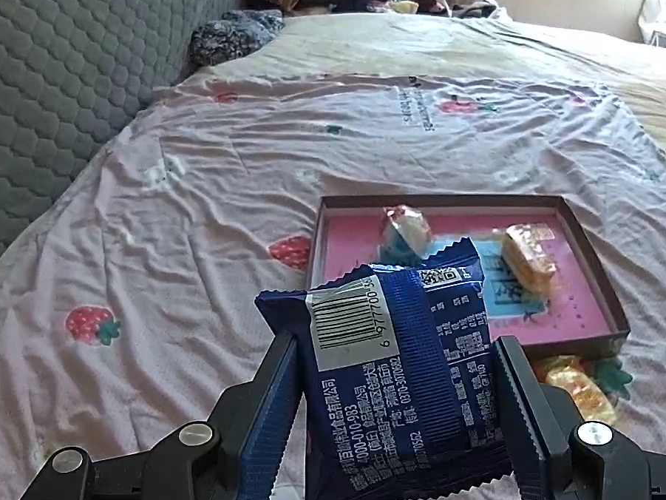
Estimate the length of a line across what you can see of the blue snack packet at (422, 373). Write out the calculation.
Physical span ≈ 4.9 cm
Edge pixels: (311, 401), (493, 357)
Span in pixels = √((493 − 311)² + (401 − 357)²) = 187 px
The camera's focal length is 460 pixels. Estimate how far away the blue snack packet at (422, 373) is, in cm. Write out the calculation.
Depth = focal length × physical span ÷ span in pixels = 460 × 4.9 ÷ 187 = 12.1 cm
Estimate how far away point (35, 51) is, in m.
0.55
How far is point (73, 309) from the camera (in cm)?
40.0
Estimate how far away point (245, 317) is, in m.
0.43
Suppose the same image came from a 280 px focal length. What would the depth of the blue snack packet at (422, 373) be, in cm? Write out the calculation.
Depth = focal length × physical span ÷ span in pixels = 280 × 4.9 ÷ 187 = 7.3 cm
